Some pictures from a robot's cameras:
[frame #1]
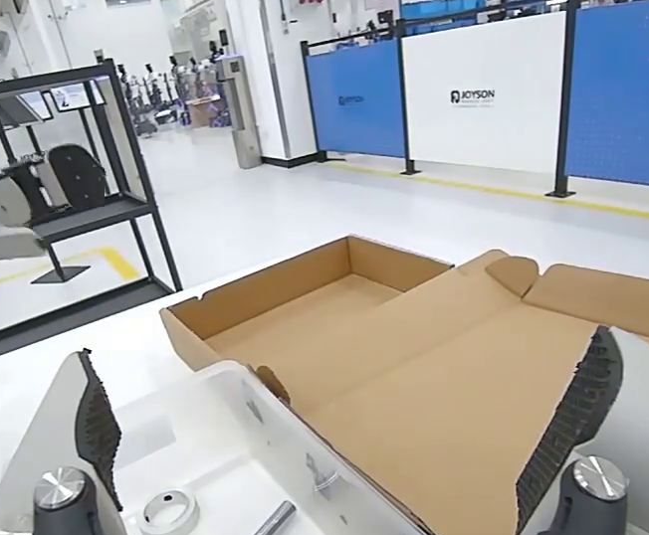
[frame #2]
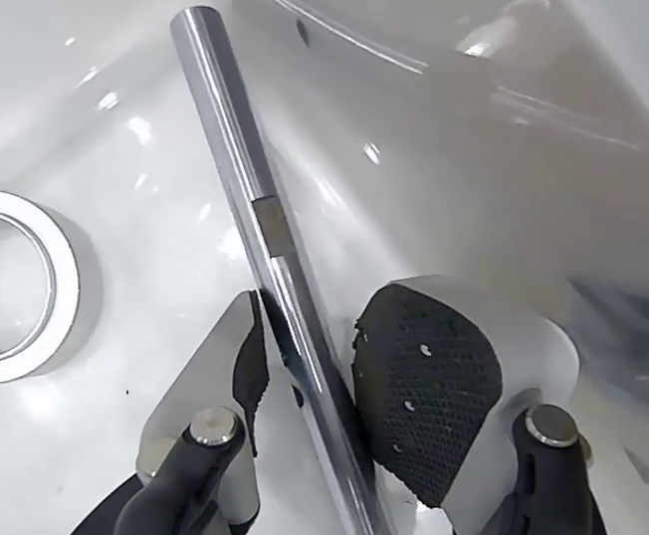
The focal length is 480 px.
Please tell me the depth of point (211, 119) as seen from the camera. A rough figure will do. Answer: 0.1 metres
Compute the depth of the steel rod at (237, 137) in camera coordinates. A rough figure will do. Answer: 0.1 metres
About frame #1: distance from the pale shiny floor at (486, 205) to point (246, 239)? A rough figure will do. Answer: 1.6 metres
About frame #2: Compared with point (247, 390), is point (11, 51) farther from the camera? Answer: Yes
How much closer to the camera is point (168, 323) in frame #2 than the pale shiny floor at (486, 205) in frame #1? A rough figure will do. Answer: 3.1 metres
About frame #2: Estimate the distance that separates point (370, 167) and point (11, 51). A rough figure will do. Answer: 0.1 metres
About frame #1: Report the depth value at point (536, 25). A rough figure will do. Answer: 3.0 metres
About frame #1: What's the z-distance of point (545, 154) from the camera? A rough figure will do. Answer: 3.2 metres
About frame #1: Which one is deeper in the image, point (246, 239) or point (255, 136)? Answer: Point (255, 136)
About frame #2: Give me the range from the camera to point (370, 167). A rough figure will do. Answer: 0.1 metres
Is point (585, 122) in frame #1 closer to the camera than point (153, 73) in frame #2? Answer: No
